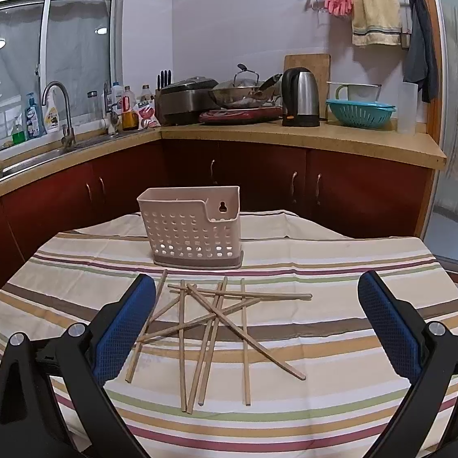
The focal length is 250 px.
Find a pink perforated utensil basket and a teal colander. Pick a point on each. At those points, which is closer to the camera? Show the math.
Pink perforated utensil basket: pixel (193, 225), depth: about 42.7 cm
Teal colander: pixel (368, 115), depth: about 84.9 cm
Depths: 42.7 < 84.9
Closer: pink perforated utensil basket
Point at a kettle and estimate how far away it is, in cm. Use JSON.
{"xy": [300, 94], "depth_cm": 83.8}
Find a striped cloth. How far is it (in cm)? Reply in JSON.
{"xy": [331, 415], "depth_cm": 20.2}
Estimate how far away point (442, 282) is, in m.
0.376
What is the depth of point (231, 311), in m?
0.366
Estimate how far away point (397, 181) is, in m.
0.622
